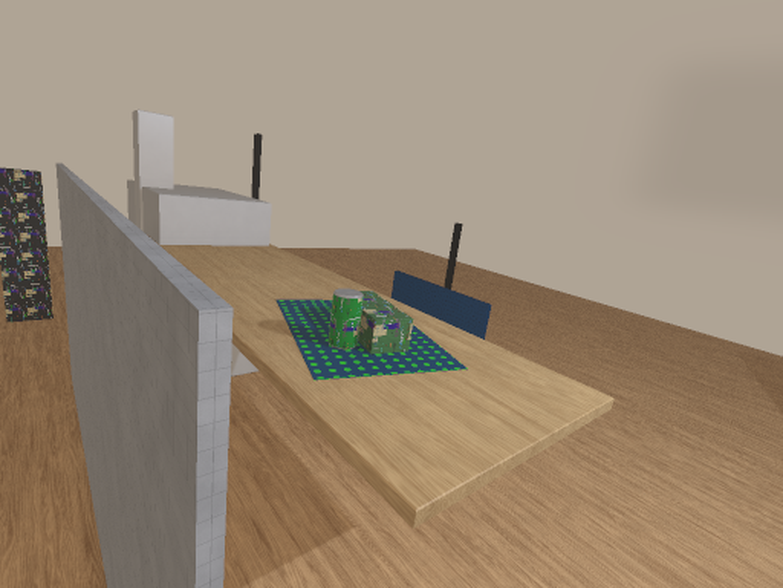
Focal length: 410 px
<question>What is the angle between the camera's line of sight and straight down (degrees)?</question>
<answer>roughly 75 degrees</answer>
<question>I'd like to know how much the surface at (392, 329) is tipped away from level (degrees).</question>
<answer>roughly 90 degrees</answer>
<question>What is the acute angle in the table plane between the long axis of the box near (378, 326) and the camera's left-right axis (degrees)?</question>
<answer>roughly 63 degrees</answer>
